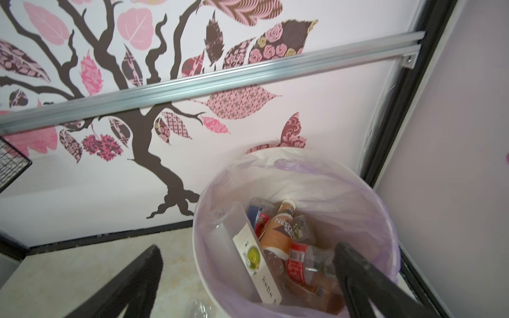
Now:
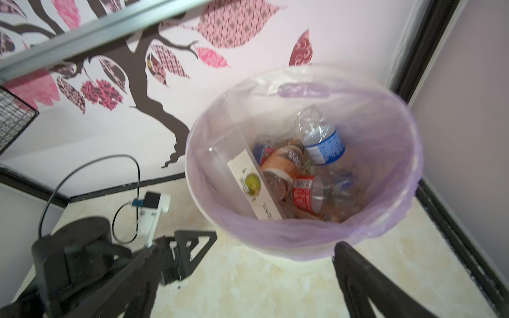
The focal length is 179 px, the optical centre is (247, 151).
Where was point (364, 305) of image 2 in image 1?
on the gripper
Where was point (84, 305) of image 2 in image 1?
on the gripper
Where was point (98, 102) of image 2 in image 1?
[96, 153]
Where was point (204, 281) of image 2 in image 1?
out of view
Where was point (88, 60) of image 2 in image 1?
[98, 118]
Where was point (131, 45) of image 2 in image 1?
[143, 110]
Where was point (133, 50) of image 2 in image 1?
[144, 114]
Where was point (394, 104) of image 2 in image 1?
[373, 198]
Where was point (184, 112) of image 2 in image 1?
[180, 167]
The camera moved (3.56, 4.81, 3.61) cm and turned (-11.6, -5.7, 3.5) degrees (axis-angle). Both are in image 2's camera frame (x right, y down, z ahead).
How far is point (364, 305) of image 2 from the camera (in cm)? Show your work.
In image 1: it moves with the camera, so can't triangulate
Depth ≈ 7.7 cm
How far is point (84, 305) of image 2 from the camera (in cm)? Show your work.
In image 1: it moves with the camera, so can't triangulate
Depth ≈ 6.0 cm
